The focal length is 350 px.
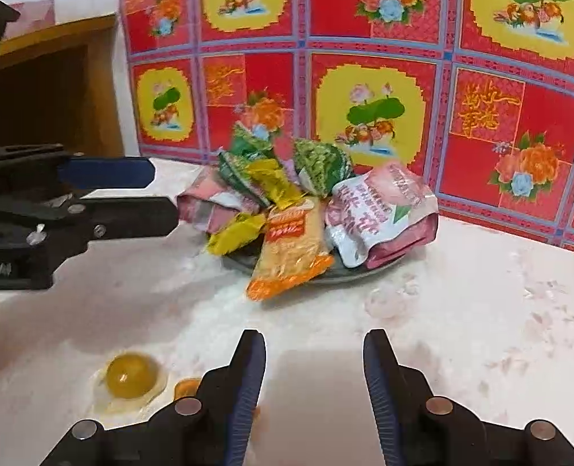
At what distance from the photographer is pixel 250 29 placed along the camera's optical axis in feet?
1.140

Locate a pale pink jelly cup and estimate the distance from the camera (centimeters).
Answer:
(387,304), 22.4 centimeters

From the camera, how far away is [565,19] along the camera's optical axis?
0.189 meters

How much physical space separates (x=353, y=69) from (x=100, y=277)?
0.300 meters

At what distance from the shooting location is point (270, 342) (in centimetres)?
20.2

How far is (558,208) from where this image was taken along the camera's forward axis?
0.895 ft

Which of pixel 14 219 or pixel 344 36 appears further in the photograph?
pixel 344 36

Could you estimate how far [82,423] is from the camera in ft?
0.221

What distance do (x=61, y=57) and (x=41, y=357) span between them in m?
0.512

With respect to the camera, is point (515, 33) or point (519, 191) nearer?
point (515, 33)

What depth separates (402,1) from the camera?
0.261 metres

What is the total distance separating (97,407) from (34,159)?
14.1 cm

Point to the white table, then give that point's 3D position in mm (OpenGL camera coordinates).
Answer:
(516, 351), at (141, -73, -175)

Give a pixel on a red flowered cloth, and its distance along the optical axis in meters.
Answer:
[488,36], 0.238 meters

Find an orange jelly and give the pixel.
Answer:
[187, 388]

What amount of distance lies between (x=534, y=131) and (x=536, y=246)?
0.359 feet

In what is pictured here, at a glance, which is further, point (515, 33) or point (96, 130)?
point (96, 130)

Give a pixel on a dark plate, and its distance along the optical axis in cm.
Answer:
(362, 274), 22.8 cm

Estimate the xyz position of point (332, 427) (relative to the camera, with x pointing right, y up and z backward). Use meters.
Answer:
(0.021, -0.094, -0.151)

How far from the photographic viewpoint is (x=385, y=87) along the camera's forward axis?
31.3cm

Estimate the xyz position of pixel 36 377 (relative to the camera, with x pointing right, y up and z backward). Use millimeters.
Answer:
(-164, -89, -170)

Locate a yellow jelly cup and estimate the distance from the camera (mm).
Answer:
(132, 377), 162 mm

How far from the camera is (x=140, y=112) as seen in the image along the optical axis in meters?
0.494
